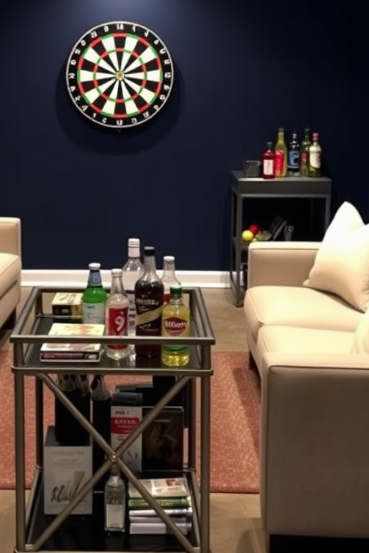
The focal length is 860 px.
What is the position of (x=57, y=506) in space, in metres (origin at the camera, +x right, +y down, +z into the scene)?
(-0.39, 0.71, 2.70)

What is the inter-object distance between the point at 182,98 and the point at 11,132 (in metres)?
1.20

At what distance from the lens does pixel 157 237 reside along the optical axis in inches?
236

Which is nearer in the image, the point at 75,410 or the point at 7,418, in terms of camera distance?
the point at 75,410

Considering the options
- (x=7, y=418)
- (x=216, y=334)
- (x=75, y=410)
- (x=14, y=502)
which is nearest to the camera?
(x=75, y=410)

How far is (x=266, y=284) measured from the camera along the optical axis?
14.6 feet

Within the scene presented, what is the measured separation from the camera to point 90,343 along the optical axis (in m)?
2.46

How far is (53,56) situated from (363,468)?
389cm

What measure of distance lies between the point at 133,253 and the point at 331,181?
334cm

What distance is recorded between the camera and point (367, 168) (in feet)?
19.5

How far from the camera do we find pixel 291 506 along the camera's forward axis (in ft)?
8.85

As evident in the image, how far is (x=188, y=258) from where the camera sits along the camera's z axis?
19.7 ft

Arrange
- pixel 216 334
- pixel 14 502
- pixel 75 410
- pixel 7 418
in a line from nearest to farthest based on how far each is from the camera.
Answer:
1. pixel 75 410
2. pixel 14 502
3. pixel 7 418
4. pixel 216 334

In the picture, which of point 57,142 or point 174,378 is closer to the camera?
point 174,378

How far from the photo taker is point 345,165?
19.4ft

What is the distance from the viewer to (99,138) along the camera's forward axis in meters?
5.80

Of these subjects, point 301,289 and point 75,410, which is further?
point 301,289

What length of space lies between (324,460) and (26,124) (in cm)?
379

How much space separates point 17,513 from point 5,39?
3.93 m

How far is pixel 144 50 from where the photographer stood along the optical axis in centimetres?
563

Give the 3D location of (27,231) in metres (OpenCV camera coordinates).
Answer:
(-1.10, -0.32, 5.95)

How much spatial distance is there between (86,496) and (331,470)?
2.42 ft

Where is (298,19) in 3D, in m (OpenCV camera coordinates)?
(0.76, -1.71, 5.68)
